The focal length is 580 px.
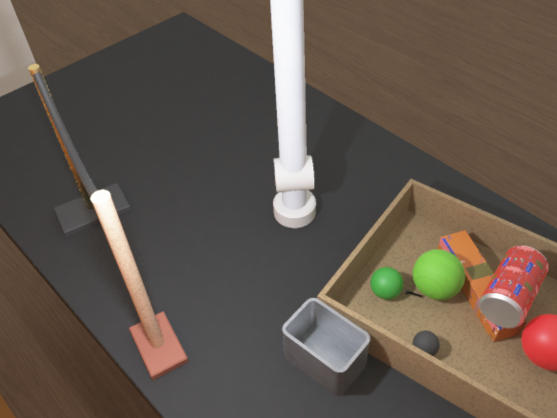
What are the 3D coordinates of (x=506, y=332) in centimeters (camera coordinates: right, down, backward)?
(34.3, 18.7, -86.4)

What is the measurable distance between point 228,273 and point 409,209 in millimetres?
354

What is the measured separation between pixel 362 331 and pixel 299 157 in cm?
30.3

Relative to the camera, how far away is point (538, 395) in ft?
2.69

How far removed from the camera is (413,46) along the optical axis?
2.69 m

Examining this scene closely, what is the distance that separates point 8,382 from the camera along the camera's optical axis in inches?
64.42

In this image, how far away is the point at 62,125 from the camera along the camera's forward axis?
0.88 m

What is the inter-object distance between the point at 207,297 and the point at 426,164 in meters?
0.51

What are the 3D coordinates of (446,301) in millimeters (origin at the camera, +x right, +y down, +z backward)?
(272, 150, -931)

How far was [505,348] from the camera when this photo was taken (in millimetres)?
870

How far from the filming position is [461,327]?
898mm

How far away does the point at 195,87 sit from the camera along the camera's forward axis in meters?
1.35

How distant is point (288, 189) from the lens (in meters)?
0.99

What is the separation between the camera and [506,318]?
829 mm

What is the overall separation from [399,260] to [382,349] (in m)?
0.19

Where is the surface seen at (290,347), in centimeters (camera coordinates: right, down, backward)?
(1.8, 20.0, -83.8)
